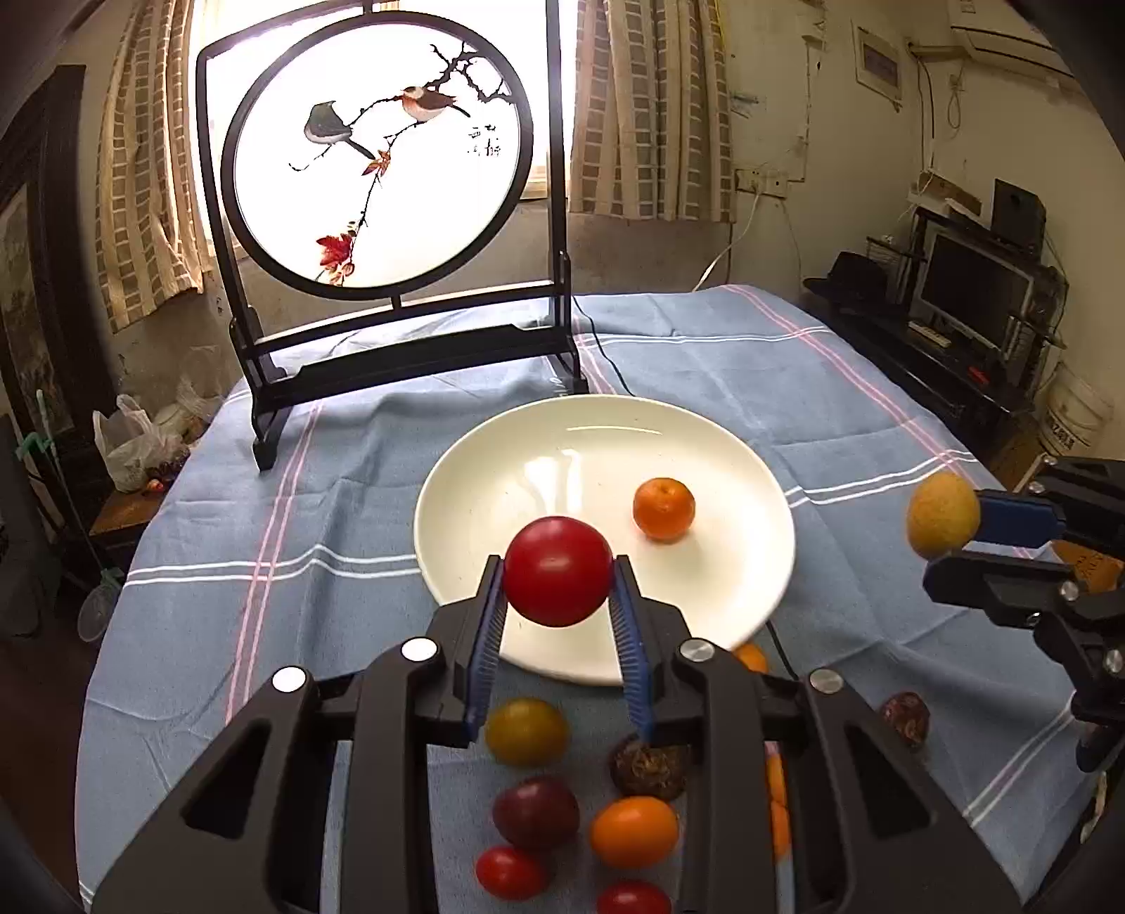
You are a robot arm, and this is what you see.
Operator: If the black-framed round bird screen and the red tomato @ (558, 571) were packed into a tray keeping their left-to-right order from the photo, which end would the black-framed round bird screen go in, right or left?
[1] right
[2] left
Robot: 2
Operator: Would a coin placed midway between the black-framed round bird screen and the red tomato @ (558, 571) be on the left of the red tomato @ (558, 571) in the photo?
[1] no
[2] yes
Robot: 2
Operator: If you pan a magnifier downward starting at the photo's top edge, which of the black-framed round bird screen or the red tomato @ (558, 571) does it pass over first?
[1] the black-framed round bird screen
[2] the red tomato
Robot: 1
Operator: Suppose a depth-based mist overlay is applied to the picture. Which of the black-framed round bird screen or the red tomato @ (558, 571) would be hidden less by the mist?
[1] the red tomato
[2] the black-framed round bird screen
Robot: 1
